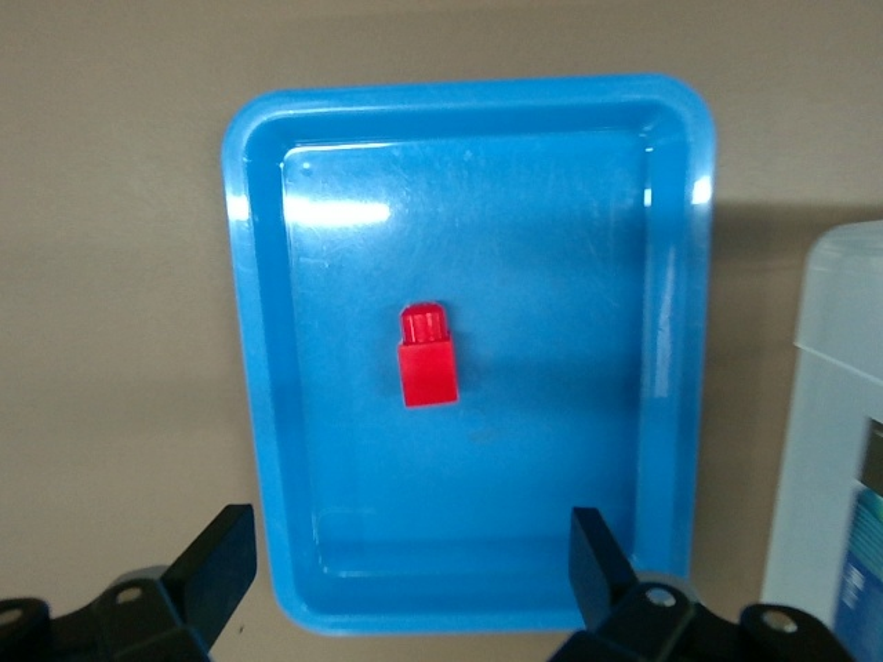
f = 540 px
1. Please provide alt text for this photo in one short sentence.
A small red block lies in a shallow blue tray, with two black gripper jaws in the foreground.
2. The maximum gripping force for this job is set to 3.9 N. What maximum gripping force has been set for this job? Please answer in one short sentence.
The maximum gripping force is set to 3.9 N.
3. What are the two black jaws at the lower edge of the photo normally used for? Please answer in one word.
Gripping
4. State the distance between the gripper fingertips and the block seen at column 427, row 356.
About 0.150 m
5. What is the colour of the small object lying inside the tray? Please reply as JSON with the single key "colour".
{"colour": "red"}
